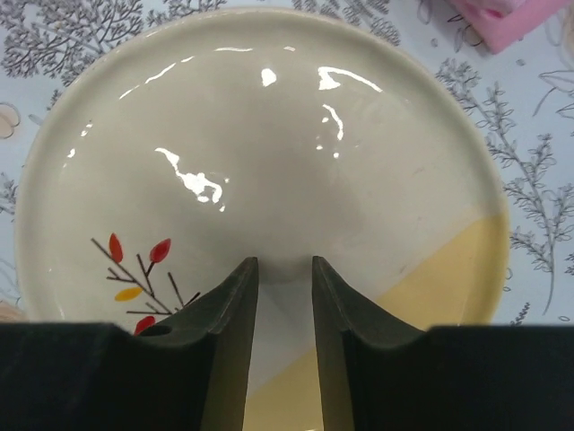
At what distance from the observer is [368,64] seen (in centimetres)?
13.4

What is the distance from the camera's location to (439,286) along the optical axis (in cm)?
16.3

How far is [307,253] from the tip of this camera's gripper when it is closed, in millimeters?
13

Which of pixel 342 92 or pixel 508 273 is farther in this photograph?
pixel 508 273

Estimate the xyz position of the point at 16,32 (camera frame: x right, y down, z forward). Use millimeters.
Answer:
(-102, -70, 132)

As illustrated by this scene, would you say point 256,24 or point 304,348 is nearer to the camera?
point 256,24

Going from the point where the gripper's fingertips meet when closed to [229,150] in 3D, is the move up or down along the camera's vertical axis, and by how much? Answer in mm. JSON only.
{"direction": "up", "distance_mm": 47}

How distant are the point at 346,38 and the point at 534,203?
0.110 meters

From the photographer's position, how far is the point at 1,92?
13.8cm

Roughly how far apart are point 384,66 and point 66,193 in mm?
137

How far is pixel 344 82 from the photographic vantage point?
0.136 metres

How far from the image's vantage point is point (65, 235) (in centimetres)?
15.0

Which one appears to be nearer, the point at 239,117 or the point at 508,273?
the point at 239,117

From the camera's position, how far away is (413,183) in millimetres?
148

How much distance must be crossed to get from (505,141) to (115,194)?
6.50 inches

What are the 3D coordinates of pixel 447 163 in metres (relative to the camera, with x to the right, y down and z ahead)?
(0.066, -0.023, 0.146)

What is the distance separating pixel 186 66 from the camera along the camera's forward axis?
0.133 meters

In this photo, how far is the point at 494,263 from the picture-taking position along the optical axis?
0.520ft

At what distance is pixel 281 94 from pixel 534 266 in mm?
142

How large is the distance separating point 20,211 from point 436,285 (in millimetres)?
183

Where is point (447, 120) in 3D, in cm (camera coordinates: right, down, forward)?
(6.4, -3.9, 14.0)

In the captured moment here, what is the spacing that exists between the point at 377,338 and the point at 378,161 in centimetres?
11.6

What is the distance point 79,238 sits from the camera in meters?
0.150

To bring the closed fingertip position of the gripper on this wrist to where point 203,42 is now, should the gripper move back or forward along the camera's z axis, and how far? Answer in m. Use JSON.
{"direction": "back", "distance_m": 0.020}

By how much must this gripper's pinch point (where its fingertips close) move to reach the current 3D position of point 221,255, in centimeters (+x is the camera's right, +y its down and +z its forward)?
(-2.8, -0.3, 0.7)
